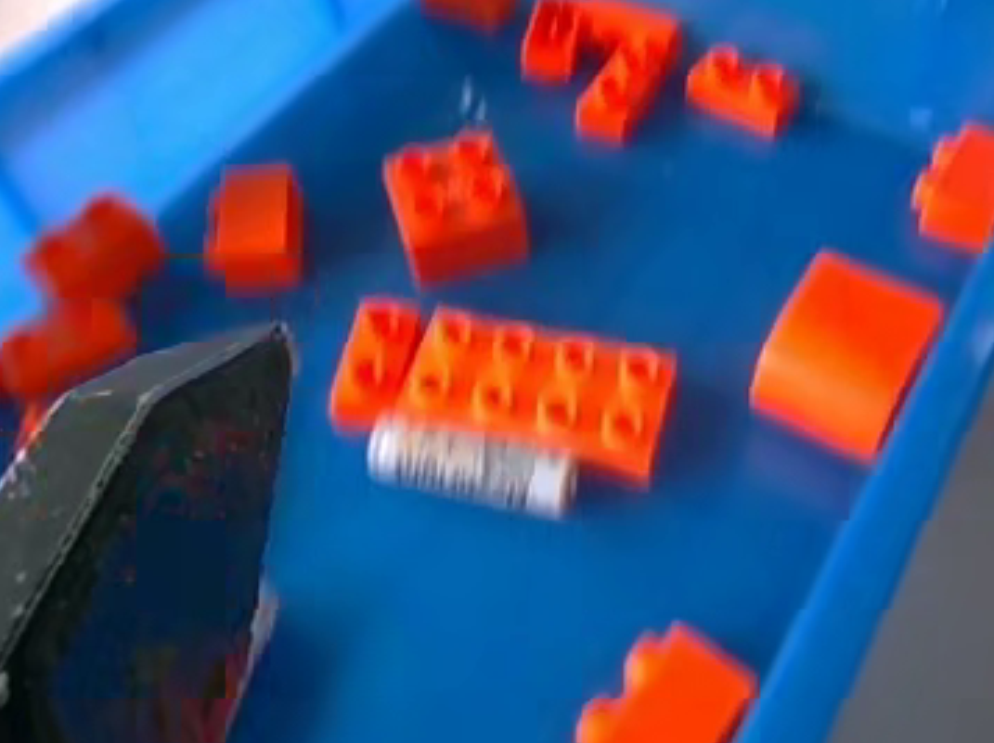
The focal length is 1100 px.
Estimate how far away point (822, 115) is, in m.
0.295
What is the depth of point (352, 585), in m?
0.220
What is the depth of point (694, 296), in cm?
25.9
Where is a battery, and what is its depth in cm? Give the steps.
Location: (474, 466)
Endpoints: (368, 443), (572, 489)
Apparent size = √((572 - 368)² + (489 - 443)²) = 209 px
Physical size ≈ 4.3 cm
Distance from the camera = focal length × physical size / apparent size = 1100 × 4.3 / 209 = 22.6 cm
